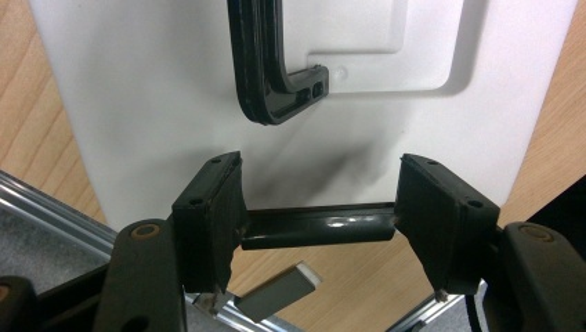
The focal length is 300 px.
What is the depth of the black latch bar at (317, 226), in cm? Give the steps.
Real size ≈ 1.7 cm
Opposite edges: (316, 206), (319, 245)
Size in pixels = sqrt((319 - 316)^2 + (245 - 206)^2) = 39 px
Distance from the camera = focal length * real size / size in pixels = 300 * 1.7 / 39 = 13.1 cm
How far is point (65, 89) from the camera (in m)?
0.099
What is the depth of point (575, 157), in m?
0.155
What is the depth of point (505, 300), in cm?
6.4
